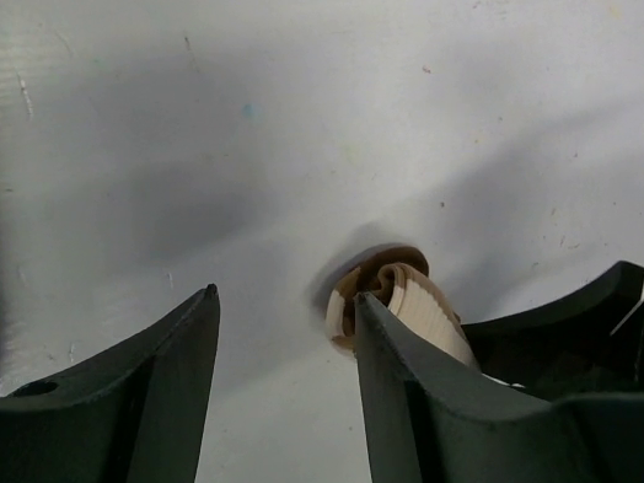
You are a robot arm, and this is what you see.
Which one is closer up, the spot at 350,105 or the spot at 64,234?
spot at 64,234
Work out which of the spot at 176,382 and the spot at 422,322 is closer to the camera.
spot at 176,382
I'd like the distance from the camera to the spot at 76,94. Measure in centimeters.
17.8
depth of the spot at 252,375
Measure in centimeters.
24.3
